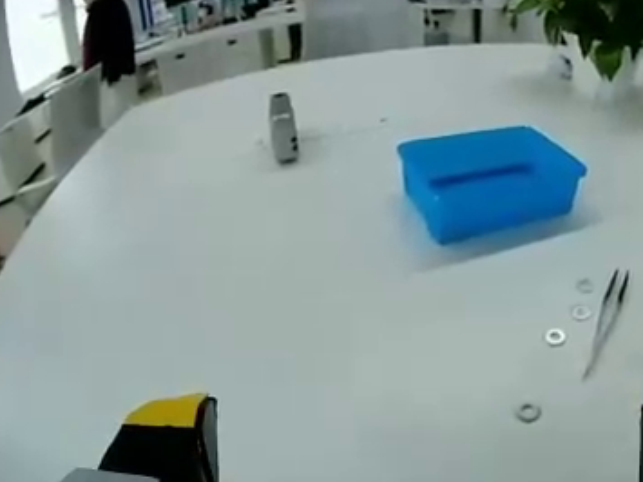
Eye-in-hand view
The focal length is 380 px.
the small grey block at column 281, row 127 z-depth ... 49 cm
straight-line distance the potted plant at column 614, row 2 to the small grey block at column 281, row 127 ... 57 cm
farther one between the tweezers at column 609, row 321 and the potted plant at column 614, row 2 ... the potted plant
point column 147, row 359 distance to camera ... 30 cm
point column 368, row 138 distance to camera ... 54 cm
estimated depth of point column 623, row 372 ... 19 cm
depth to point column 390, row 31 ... 157 cm
